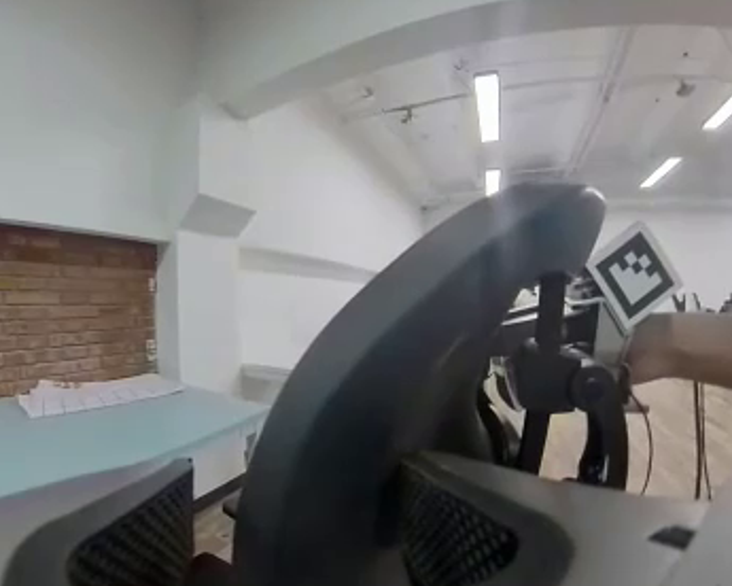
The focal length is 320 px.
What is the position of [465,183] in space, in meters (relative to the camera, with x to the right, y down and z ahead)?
(1.835, -1.940, 5.754)

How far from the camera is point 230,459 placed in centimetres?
156.5

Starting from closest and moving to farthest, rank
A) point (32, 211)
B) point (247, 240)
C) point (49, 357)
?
point (32, 211) < point (49, 357) < point (247, 240)

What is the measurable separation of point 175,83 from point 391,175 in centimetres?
379.8

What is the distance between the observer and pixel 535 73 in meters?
2.707

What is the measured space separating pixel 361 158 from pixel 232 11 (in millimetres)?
2469

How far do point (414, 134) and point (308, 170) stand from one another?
6.507 ft

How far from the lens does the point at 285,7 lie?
117.2cm

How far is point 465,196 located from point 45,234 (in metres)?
6.245

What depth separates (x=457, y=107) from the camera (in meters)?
3.346

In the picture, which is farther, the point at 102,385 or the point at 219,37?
the point at 219,37

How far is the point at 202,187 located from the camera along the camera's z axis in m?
1.221

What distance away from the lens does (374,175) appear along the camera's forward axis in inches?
159.87

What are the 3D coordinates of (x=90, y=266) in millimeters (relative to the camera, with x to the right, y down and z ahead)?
(-1118, -123, 994)

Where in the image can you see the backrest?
(410, 406)

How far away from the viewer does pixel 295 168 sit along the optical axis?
7.846 feet

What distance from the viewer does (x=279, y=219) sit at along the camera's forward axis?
7.166ft

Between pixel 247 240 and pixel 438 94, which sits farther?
pixel 438 94
